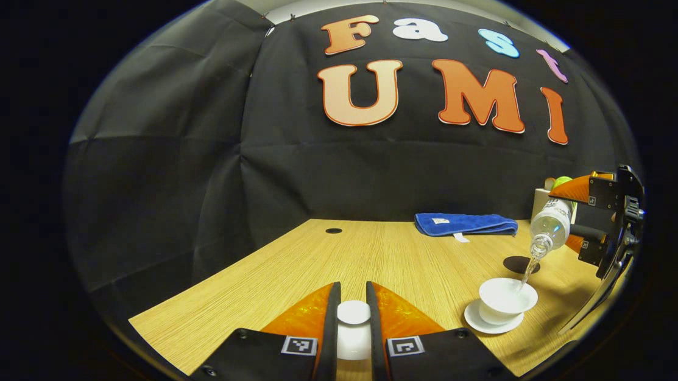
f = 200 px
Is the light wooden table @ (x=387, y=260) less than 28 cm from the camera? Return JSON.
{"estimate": false}
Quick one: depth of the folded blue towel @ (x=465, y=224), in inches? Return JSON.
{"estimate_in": 21.7}
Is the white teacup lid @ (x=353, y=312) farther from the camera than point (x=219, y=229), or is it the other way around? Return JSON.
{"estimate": "point (x=219, y=229)"}
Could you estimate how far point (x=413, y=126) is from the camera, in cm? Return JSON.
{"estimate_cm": 62.0}
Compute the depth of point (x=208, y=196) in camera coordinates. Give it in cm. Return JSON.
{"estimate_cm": 52.5}
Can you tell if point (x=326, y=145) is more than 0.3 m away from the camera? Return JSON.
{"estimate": true}
